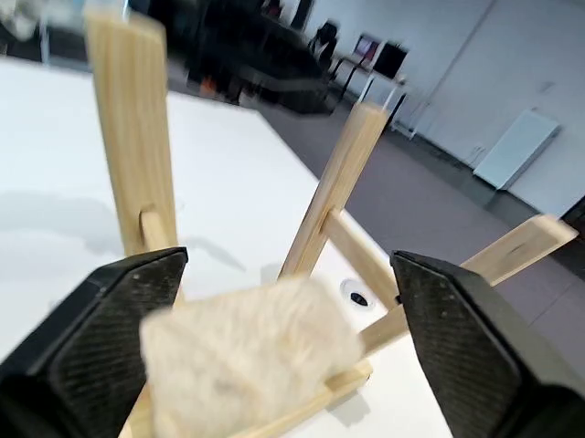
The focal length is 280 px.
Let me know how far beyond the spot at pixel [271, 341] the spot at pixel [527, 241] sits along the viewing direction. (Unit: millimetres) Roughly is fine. 49 mm
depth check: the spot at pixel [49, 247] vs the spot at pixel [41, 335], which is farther the spot at pixel [49, 247]
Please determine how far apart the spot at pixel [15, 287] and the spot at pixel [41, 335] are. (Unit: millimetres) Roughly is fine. 256 mm
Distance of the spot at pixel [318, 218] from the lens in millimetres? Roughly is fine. 229 mm
